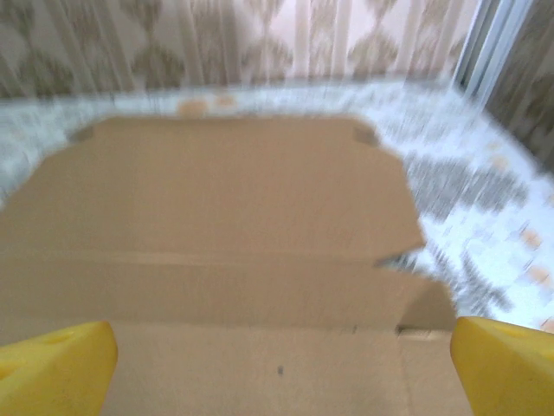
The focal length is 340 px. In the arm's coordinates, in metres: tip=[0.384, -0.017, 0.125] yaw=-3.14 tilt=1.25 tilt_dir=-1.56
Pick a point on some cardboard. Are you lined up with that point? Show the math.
Cardboard: pixel (228, 242)
Where the gripper would land if lowered vertically: below the image
Gap right in the image ≈ -0.043 m
Gap up in the image ≈ 0.128 m
Image right, in the arm's axes = (cos(yaw), sin(yaw)) = (cos(-3.14), sin(-3.14)) = (-1.000, -0.002)
Image up, in the arm's axes = (-sin(yaw), cos(yaw)) = (0.002, -1.000)
Move = gap right × image right + gap up × image up = -0.043 × (-1.000, -0.002) + 0.128 × (0.002, -1.000) = (0.043, -0.128) m
New position = tip + move = (0.384, -0.017) + (0.043, -0.128) = (0.427, -0.145) m
Length of the move = √(0.043² + (-0.128)²) = 0.135 m
Lined up (within 0.02 m)? 0.135 ≥ 0.02, so no
